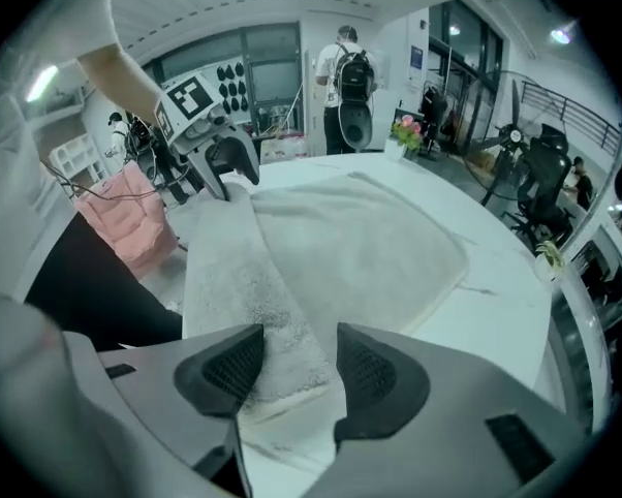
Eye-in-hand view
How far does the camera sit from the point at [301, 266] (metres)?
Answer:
0.182 meters
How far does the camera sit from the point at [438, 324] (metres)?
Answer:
0.133 meters
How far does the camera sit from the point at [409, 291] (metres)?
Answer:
0.160 meters
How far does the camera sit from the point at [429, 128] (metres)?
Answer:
2.233 meters
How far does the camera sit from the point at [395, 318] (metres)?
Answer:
0.141 meters
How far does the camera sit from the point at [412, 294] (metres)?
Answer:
0.158 meters
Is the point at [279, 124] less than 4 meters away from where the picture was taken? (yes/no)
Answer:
yes
